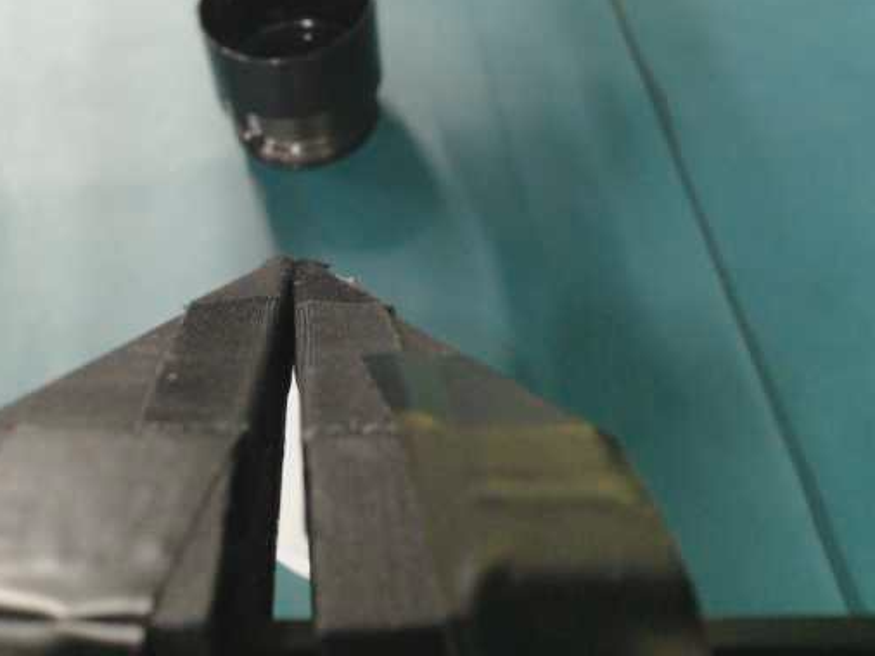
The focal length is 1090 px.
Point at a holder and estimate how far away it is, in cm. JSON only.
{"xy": [289, 40], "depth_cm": 48.3}
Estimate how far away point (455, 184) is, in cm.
44.8
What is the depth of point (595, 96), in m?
0.470
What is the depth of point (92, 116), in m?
0.496
